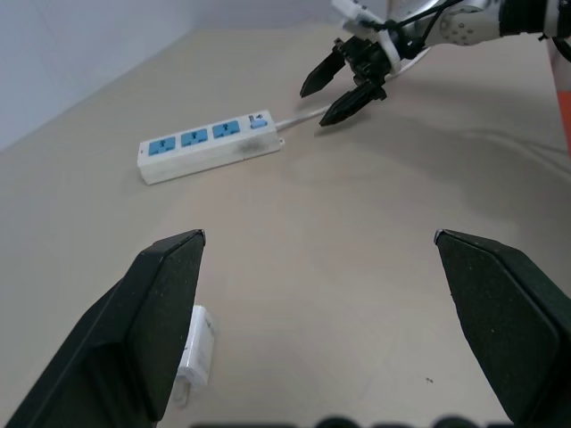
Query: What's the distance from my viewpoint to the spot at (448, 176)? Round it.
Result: 34 cm.
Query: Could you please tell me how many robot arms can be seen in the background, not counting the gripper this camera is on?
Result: There is one robot arm in the background.
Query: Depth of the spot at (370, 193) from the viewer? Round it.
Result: 34 cm.
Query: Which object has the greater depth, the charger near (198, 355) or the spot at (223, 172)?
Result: The spot at (223, 172).
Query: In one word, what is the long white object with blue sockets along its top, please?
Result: Powerstrip
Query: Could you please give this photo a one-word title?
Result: Robotics
